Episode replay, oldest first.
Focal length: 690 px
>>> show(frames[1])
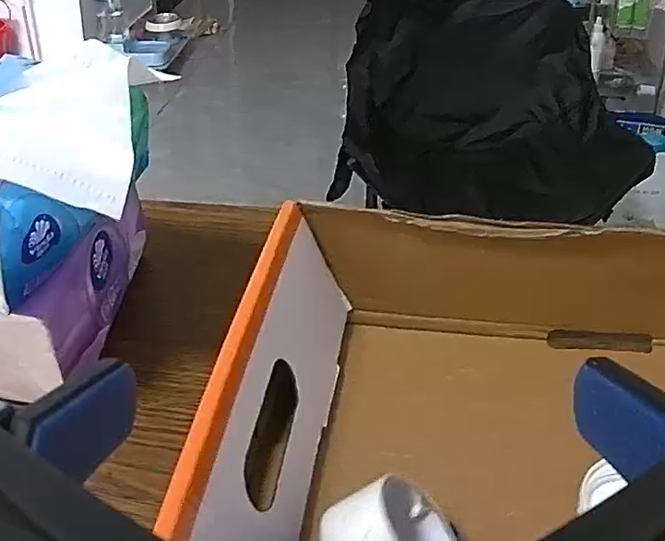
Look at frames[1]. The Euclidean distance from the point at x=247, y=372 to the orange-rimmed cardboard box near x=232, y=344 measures 1.1cm.
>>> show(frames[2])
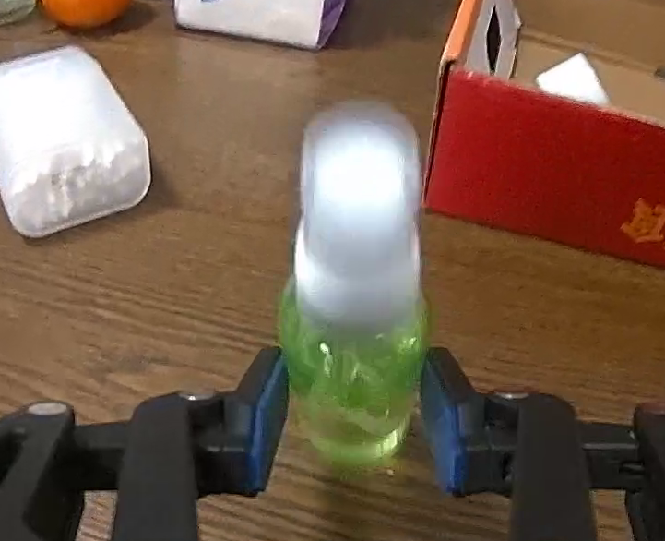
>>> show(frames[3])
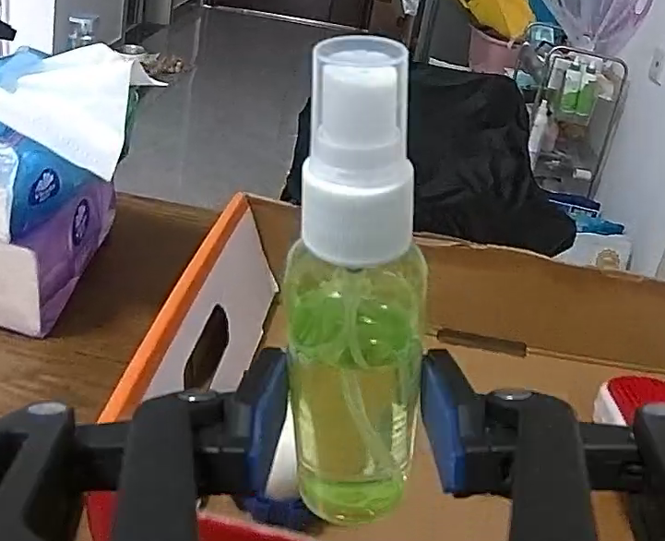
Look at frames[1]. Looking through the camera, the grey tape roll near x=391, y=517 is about 20.7cm away.
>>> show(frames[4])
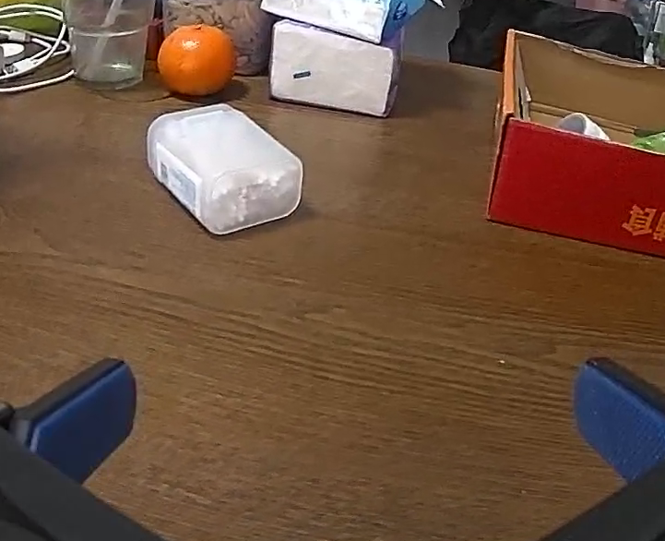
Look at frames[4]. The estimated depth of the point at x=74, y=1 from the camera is 49.2cm.
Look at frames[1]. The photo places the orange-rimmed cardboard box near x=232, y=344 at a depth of 24.4cm.
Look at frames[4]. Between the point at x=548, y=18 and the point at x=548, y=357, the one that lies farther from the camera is the point at x=548, y=18.
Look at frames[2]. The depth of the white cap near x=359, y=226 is 12.4cm.
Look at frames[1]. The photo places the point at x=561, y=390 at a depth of 32.2cm.
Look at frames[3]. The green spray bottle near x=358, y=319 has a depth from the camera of 13.3cm.
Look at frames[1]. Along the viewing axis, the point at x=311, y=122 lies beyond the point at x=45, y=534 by 222.9cm.
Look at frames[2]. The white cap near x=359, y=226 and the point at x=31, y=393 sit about 14.8cm from each other.
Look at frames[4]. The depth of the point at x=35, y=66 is 55.1cm.
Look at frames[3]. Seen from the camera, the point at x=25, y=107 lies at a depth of 33.7cm.
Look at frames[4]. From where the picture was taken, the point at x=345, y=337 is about 32.9cm away.
